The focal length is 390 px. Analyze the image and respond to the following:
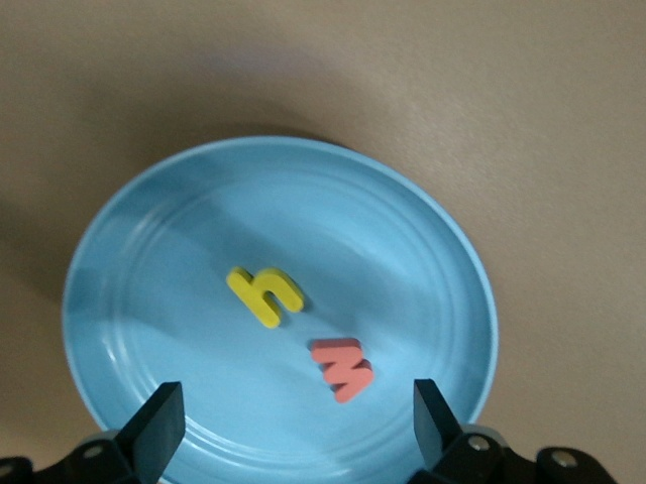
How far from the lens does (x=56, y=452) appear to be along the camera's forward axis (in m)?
0.228

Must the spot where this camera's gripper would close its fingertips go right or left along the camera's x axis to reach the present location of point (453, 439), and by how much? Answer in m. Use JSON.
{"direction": "right", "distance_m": 0.048}

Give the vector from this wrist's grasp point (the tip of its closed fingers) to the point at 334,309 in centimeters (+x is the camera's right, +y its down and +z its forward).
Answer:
(1.5, -2.8, 2.8)

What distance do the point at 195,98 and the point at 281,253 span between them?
78 mm

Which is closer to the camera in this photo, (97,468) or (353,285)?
(97,468)

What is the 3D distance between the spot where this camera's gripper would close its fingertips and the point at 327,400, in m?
0.051

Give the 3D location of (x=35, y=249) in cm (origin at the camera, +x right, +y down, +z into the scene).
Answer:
(-14.3, 0.3, 19.1)

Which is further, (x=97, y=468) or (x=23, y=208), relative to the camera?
(x=23, y=208)

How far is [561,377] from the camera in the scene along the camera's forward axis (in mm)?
204

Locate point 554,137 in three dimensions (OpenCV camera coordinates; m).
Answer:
(0.100, -0.046, 0.169)

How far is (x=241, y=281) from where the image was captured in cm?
18.0

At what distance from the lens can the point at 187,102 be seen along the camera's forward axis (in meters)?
0.169

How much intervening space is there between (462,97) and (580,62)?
49 mm

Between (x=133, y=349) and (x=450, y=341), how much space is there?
0.158 meters

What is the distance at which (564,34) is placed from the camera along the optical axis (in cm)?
15.7

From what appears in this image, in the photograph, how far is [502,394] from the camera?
0.683 feet

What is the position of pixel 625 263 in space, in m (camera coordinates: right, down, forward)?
(0.144, 0.010, 0.185)

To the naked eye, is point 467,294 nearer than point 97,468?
No

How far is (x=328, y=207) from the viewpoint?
17.6 centimetres

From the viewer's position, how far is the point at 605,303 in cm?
19.1

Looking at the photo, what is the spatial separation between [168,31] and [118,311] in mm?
128

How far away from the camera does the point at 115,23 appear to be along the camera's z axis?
0.160m

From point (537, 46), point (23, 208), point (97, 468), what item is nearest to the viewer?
point (97, 468)

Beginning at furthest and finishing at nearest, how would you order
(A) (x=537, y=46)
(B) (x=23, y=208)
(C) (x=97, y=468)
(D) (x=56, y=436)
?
(D) (x=56, y=436) → (B) (x=23, y=208) → (A) (x=537, y=46) → (C) (x=97, y=468)

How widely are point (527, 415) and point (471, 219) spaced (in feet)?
0.388

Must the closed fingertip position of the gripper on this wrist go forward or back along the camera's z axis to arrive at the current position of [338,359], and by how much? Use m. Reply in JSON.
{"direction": "forward", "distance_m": 0.029}

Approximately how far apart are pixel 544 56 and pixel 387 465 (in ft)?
0.682
